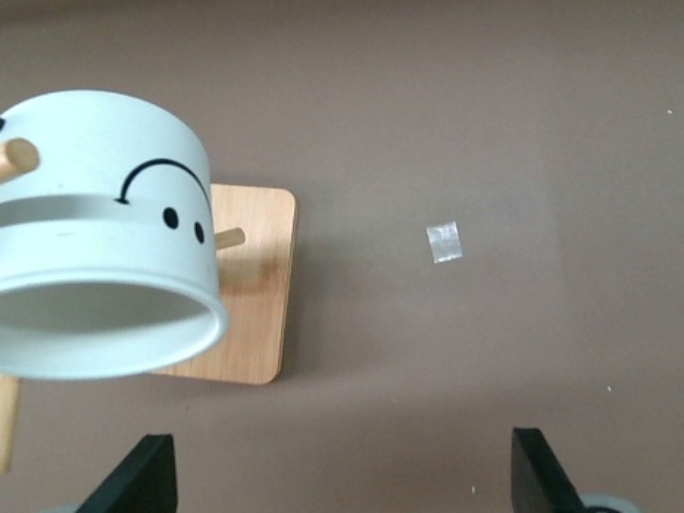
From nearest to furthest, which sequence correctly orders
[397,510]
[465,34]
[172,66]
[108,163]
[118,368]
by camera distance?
[108,163], [118,368], [397,510], [465,34], [172,66]

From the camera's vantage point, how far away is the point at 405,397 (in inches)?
18.22

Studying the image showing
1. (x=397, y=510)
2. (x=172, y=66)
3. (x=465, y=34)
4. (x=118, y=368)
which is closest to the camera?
(x=118, y=368)

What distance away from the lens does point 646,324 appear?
0.442 m

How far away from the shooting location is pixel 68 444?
49.9cm

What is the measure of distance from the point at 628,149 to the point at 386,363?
27.0cm

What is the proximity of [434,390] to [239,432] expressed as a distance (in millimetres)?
163

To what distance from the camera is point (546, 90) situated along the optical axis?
1.543 feet

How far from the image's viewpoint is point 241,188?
0.489 m

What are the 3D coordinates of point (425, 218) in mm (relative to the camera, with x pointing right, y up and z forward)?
(71, 32, 474)

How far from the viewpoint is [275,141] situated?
499mm

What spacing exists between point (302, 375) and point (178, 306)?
0.238 meters

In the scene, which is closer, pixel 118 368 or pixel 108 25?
pixel 118 368

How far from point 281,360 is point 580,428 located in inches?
9.59

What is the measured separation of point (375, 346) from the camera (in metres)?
0.470

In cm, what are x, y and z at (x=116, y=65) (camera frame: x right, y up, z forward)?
(-20.6, 17.6, 52.8)

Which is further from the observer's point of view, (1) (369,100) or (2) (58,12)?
(2) (58,12)

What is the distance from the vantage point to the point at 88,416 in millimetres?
499

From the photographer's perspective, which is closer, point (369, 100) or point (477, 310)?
point (477, 310)

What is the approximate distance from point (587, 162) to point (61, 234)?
1.333ft

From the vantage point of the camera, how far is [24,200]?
0.644 feet

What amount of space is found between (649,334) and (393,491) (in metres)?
0.239

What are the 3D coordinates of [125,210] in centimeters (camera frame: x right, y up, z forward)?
(-7.5, 1.6, 20.4)
